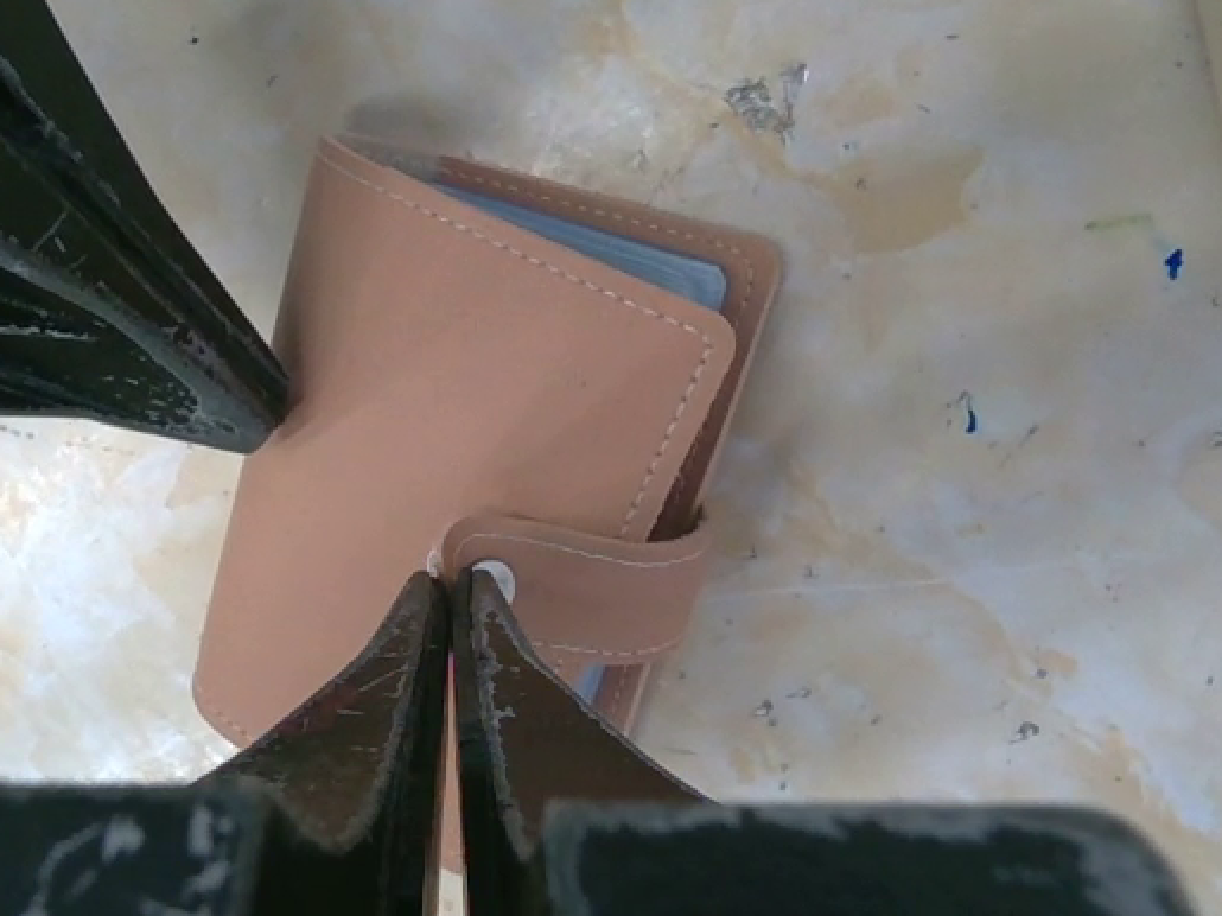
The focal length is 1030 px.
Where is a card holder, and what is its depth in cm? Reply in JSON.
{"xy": [518, 383], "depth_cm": 14.8}
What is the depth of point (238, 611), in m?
0.179
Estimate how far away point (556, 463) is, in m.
0.149
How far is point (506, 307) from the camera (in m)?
0.146
